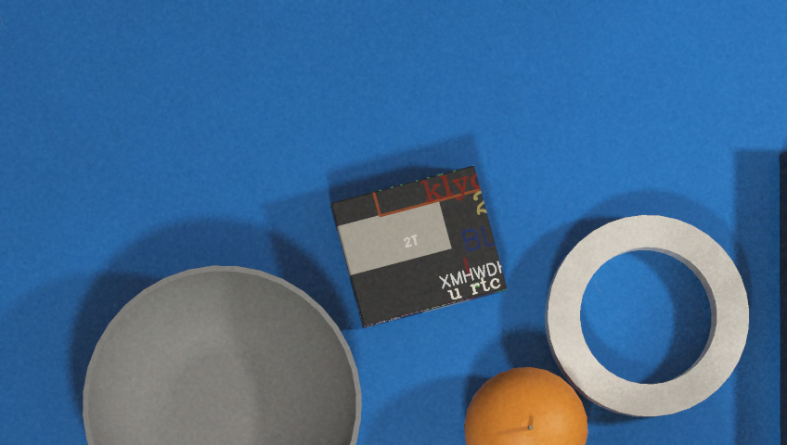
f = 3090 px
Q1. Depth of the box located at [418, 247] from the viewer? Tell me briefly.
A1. About 1.70m from the camera.

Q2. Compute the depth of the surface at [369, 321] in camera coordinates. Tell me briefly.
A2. 1.69m from the camera.

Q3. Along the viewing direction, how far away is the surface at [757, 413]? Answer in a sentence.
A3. It's about 1.73m away.

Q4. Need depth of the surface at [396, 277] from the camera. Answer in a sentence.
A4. The depth is 1.70m.

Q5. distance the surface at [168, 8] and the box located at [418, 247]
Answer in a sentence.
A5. That's roughly 0.20m.

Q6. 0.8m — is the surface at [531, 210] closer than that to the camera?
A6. no

